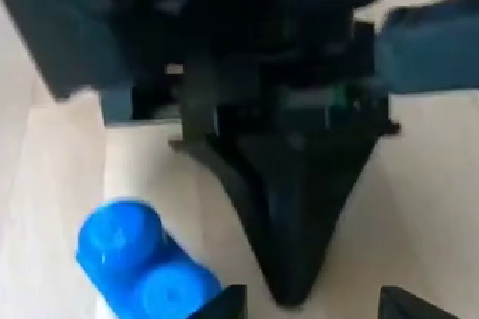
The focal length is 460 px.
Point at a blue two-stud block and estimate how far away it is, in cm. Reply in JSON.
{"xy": [156, 286], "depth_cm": 13.4}
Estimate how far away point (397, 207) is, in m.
0.214
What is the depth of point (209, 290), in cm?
13.5
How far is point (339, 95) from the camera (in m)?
0.139
